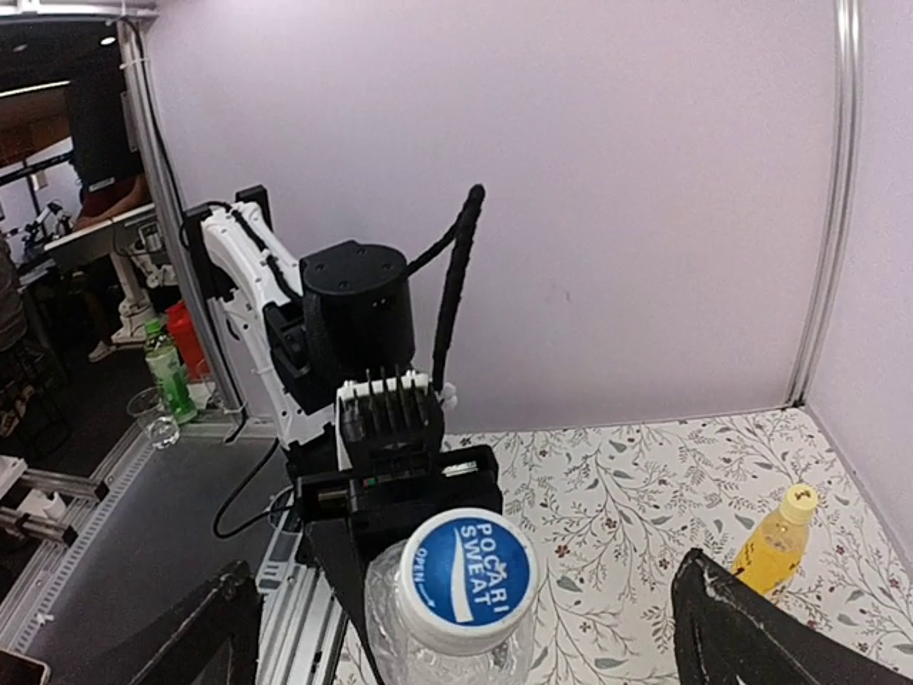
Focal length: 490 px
1. If you ran np.fliplr on the photo, which side would the yellow bottle seen at column 775, row 543 appear on, left or right?
Left.
2. With the camera turned upside down around its lens axis, which side of the blue-and-white cap seen at column 465, row 577 would the yellow bottle seen at column 775, row 543 be on, right or left?
Left.
